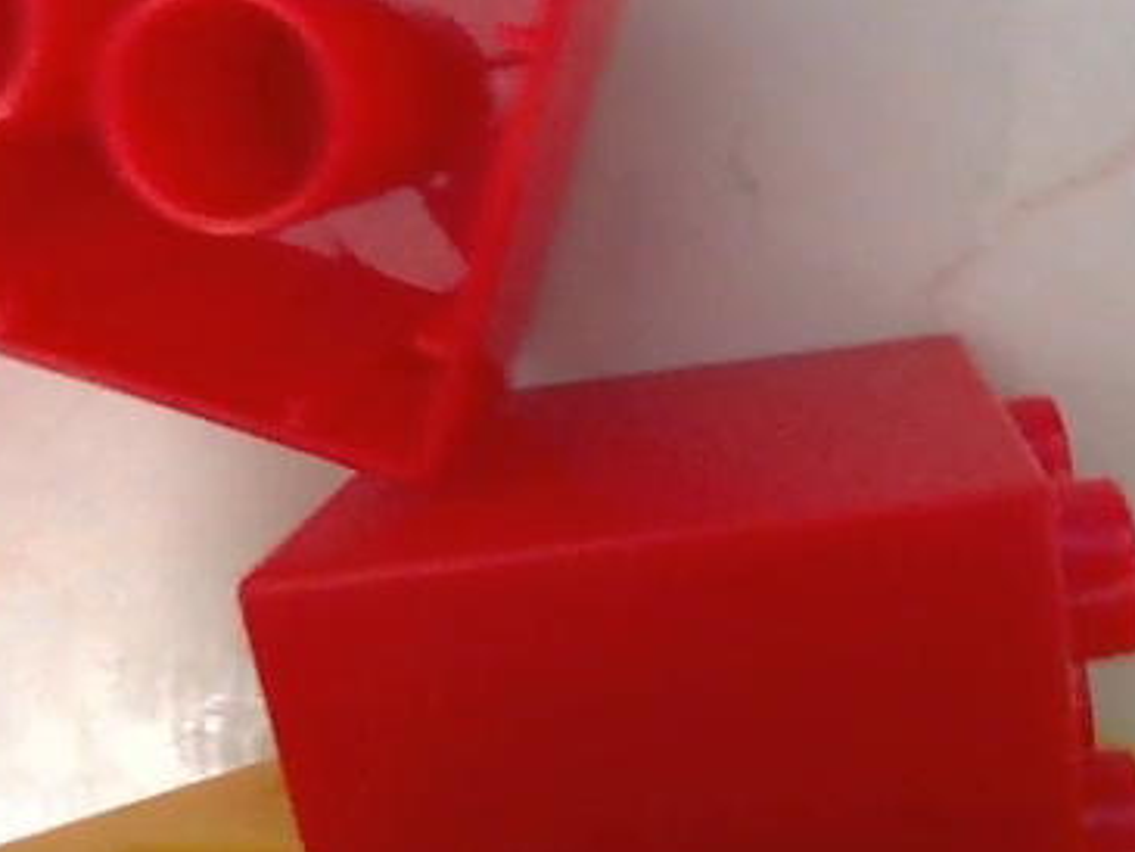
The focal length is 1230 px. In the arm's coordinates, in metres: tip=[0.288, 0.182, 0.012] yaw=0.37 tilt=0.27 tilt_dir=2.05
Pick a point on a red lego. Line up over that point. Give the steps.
Red lego: at (694, 766)
Spot straight below the gripper: (764, 782)
Error right in the picture ≈ -0.003 m
Error up in the picture ≈ 0.020 m
Picture right, in the arm's axes = (cos(yaw), sin(yaw)) = (cos(0.37), sin(0.37)) = (0.932, 0.362)
Picture up, in the arm's axes = (-sin(yaw), cos(yaw)) = (-0.362, 0.932)
Move = error right × picture right + error up × picture up = -0.003 × (0.932, 0.362) + 0.020 × (-0.362, 0.932) = (-0.010, 0.018) m
New position = tip + move = (0.288, 0.182) + (-0.010, 0.018) = (0.278, 0.200) m
Length of the move = √((-0.010)² + 0.018²) = 0.021 m
Lined up already (within 0.02 m)? 0.021 ≥ 0.02, so no
